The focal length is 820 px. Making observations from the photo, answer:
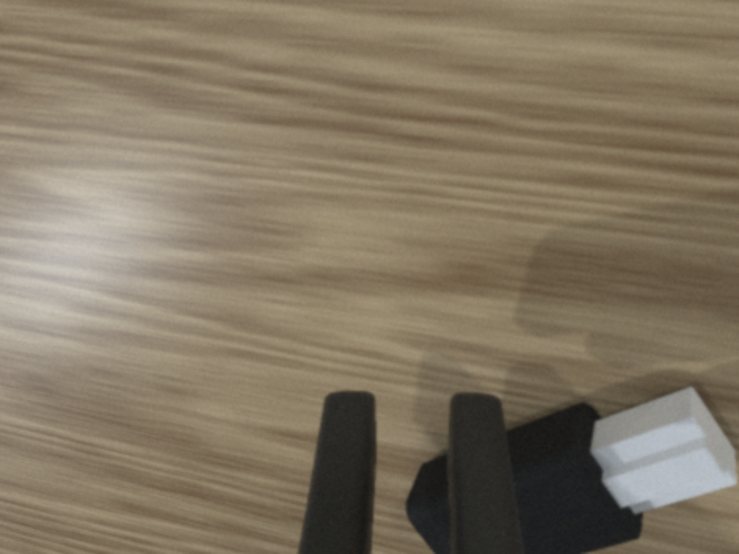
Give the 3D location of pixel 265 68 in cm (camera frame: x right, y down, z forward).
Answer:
(-1.4, -2.8, 11.1)

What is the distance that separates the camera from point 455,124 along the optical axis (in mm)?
106

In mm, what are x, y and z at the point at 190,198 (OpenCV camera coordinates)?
(-27, -12, 126)

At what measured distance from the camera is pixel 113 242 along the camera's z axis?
13.6 centimetres

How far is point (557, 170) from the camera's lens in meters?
0.10

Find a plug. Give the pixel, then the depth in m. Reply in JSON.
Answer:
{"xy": [590, 476], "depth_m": 0.109}

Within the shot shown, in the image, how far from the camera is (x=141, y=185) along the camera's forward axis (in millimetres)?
128

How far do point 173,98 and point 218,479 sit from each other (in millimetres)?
73

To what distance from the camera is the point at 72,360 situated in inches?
6.01

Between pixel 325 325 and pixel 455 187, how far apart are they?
3.3 cm

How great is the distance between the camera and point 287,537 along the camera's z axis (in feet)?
0.51

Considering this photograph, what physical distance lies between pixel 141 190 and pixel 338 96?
1.49 inches

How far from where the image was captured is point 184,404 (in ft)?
0.49

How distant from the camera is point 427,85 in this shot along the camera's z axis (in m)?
0.10
